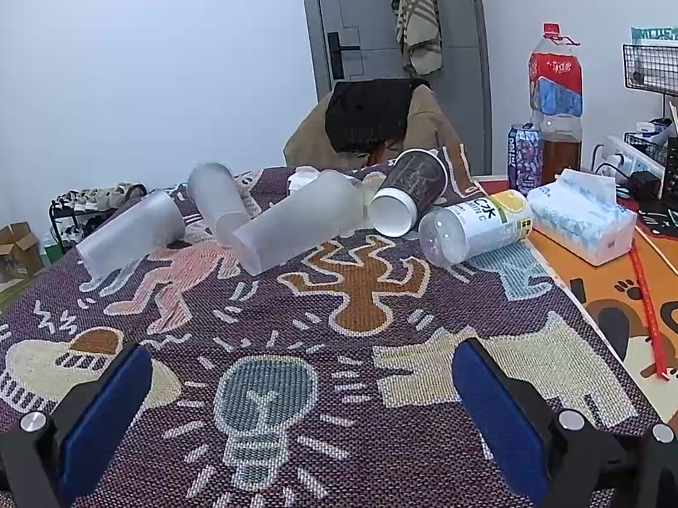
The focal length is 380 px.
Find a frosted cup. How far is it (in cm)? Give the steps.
Position in the image: (325, 209)
Endpoints: (242, 264), (358, 187)
Size in pixels = √((358 - 242)² + (264 - 187)²) = 139 px
Real size ≈ 17.1 cm
Distance = focal length × real size / size in pixels = 380 × 17.1 / 139 = 46.7 cm
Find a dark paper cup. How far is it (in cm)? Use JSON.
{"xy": [415, 181], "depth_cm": 47.7}
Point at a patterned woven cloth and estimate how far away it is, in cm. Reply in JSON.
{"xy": [301, 458], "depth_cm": 21.2}
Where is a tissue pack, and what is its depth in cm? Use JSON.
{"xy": [577, 212], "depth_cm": 36.4}
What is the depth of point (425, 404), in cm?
23.6
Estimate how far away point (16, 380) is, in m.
0.286
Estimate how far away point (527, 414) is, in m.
0.069
